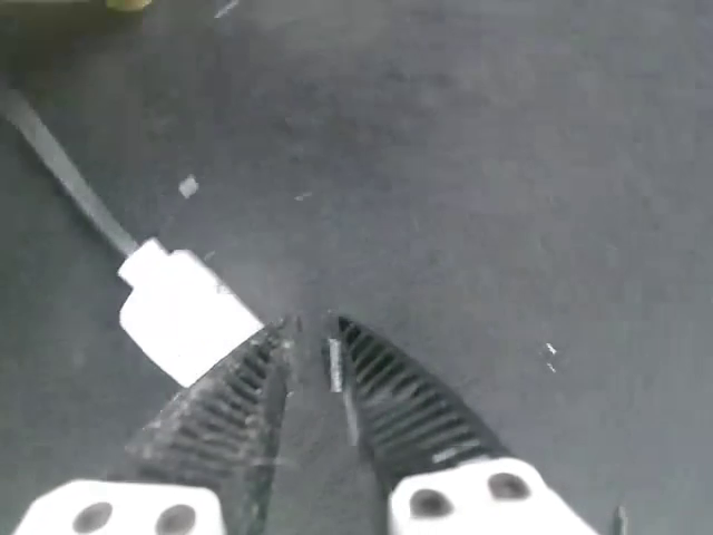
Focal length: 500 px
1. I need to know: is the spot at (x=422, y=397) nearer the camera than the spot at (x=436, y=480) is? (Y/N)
N
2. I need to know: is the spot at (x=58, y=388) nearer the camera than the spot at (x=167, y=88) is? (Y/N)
N
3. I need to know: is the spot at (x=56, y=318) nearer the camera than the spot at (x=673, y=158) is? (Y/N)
Y
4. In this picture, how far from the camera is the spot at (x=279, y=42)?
roughly 135 millimeters
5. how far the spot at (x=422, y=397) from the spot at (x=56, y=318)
roughly 112 millimeters
